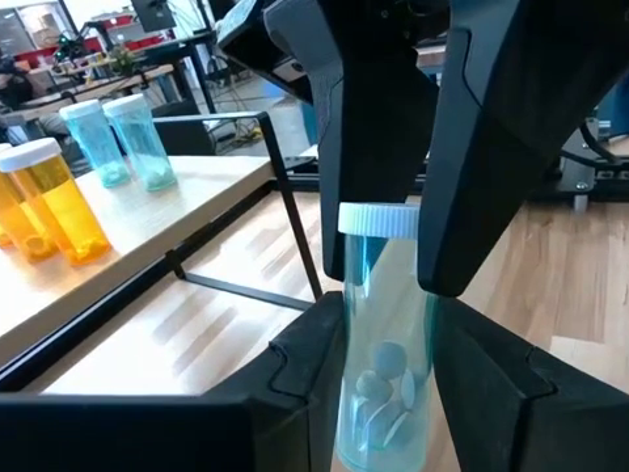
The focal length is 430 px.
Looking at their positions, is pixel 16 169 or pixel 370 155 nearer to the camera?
pixel 370 155

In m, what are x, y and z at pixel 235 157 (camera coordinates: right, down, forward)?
(-0.061, -0.061, 0.339)

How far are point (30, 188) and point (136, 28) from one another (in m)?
4.27

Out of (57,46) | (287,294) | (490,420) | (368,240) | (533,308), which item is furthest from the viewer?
(57,46)

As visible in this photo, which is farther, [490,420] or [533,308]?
[533,308]

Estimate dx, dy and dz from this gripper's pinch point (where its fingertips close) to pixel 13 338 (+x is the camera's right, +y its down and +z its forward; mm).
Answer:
(-150, 25, 87)

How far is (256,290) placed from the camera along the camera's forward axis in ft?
1.44

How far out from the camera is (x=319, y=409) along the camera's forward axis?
0.06 metres

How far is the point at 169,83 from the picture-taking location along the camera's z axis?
12.880ft

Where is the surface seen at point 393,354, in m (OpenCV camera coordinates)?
(0.017, 0.026, 0.091)

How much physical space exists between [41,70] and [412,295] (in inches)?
155.98

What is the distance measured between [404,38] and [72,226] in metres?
0.19

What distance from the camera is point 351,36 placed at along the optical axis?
0.12m

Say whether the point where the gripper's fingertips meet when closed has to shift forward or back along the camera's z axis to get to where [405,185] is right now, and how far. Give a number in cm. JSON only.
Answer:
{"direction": "forward", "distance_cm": 2.8}

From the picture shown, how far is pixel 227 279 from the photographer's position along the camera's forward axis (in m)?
0.47

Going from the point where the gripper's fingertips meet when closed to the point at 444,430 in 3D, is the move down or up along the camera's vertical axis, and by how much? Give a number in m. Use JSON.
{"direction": "down", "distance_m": 0.099}

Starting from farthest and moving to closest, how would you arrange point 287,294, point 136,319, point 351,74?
point 136,319 > point 287,294 > point 351,74

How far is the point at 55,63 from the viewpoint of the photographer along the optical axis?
11.104 ft

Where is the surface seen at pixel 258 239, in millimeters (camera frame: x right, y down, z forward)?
(-68, 4, 541)

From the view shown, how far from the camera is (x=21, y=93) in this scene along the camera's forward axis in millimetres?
3122

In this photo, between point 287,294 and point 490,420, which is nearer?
point 490,420

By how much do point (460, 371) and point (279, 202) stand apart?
1.821 ft

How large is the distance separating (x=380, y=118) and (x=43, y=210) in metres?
0.19

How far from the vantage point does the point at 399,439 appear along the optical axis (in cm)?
9.4

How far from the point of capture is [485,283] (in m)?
0.35

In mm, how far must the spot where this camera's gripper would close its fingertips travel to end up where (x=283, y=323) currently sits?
286

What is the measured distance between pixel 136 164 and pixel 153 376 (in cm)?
17.8
